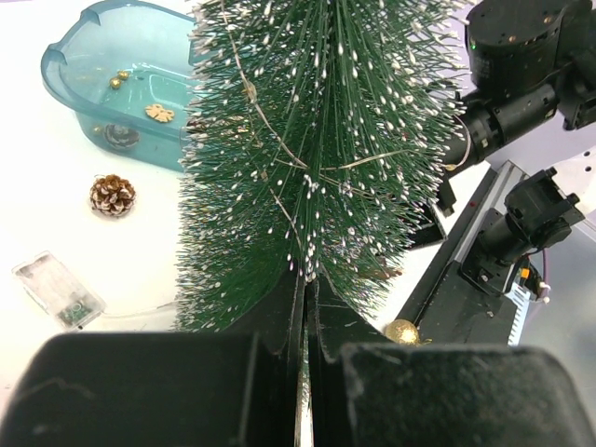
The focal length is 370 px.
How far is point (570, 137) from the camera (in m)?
0.713
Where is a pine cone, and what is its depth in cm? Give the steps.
Location: (113, 193)
Opposite edges: (103, 213), (121, 178)
Size in the image = √((121 - 103)² + (213 - 178)²) = 39 px
Physical size ≈ 4.2 cm
Depth = focal length × physical size / size in the image = 370 × 4.2 / 39 = 39.8 cm
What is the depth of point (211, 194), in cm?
13.0
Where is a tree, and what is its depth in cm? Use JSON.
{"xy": [323, 106], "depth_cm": 10.5}
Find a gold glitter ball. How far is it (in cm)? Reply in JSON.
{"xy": [400, 331], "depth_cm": 41.2}
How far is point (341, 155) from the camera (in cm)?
11.1
